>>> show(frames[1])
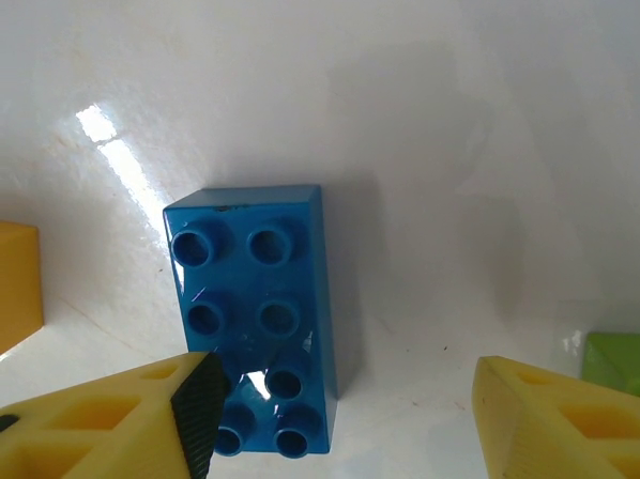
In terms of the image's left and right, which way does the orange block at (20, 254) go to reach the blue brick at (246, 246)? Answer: Right
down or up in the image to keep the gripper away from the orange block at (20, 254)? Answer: Down
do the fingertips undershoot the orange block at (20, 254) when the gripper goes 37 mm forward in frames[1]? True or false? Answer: False
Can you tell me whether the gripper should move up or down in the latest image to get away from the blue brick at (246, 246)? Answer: Down
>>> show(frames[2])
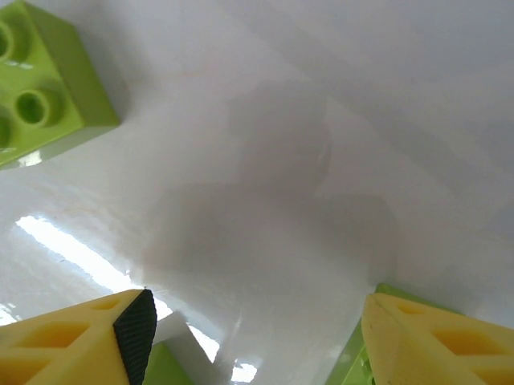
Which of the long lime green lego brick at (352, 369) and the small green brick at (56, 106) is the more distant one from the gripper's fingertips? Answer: The small green brick
